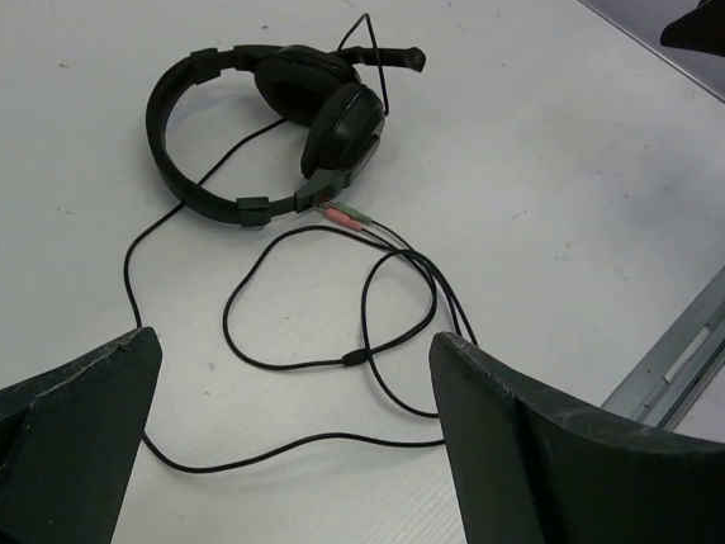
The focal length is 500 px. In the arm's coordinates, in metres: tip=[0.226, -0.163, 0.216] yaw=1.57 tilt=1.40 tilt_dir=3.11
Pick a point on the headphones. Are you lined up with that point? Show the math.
Headphones: at (312, 88)
Spot straight below the gripper: (257, 462)
Gap right in the image ≈ 0.027 m
Gap up in the image ≈ 0.288 m
Image right, in the arm's axes = (cos(yaw), sin(yaw)) = (cos(1.57), sin(1.57)) = (0.001, 1.000)
Image up, in the arm's axes = (-sin(yaw), cos(yaw)) = (-1.000, 0.001)
Move = gap right × image right + gap up × image up = 0.027 × (0.001, 1.000) + 0.288 × (-1.000, 0.001) = (-0.288, 0.027) m
Target = tip + move = (0.226, -0.163) + (-0.288, 0.027) = (-0.062, -0.136) m
Distance to move = √((-0.288)² + 0.027²) = 0.289 m
Lined up (within 0.02 m)? 0.289 ≥ 0.02, so no
